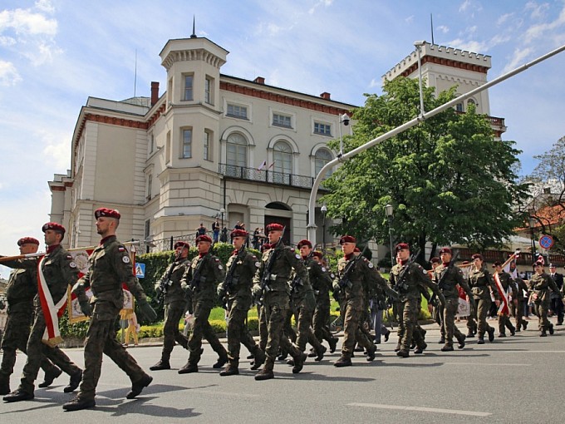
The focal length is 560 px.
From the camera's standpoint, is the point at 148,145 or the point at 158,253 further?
the point at 148,145

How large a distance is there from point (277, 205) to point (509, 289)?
77.7 ft

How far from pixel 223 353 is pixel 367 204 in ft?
79.5

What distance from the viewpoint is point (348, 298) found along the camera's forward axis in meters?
10.2

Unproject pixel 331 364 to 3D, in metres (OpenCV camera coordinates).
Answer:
(0.90, 2.82, 10.28)

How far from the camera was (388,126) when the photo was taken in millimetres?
33824

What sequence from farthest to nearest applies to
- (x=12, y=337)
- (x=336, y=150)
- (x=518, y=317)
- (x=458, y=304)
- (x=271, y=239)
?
(x=336, y=150)
(x=518, y=317)
(x=458, y=304)
(x=271, y=239)
(x=12, y=337)

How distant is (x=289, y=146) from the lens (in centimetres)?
4140

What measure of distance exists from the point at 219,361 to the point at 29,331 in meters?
3.56

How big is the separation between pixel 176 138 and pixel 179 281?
25642 millimetres

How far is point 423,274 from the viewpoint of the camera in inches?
463

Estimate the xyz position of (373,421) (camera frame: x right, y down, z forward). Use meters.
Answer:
(0.86, 1.96, 5.23)

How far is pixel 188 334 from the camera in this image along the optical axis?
14.3m

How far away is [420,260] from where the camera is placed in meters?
35.9

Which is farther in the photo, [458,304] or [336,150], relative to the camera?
[336,150]

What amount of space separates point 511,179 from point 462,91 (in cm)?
1274

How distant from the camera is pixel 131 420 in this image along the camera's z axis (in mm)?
5790

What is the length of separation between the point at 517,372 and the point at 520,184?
29713mm

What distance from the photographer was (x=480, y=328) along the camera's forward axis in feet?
44.4

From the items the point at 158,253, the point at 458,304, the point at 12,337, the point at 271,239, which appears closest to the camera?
the point at 12,337

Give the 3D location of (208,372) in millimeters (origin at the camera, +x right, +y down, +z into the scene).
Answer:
(-1302, 2800, 9746)

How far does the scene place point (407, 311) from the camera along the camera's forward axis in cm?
1142

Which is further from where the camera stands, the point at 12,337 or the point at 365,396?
the point at 12,337
